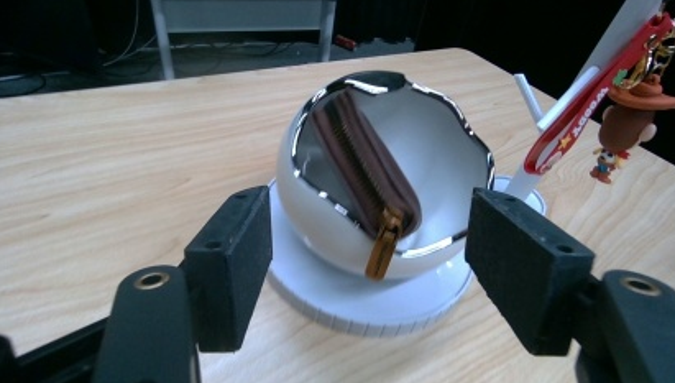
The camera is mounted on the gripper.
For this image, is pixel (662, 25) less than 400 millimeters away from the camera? yep
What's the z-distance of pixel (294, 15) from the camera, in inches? 64.8 inches
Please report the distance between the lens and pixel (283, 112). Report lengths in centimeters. 39.7 centimeters
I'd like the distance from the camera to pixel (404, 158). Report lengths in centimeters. 26.2 centimeters
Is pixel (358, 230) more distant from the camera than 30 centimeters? nope
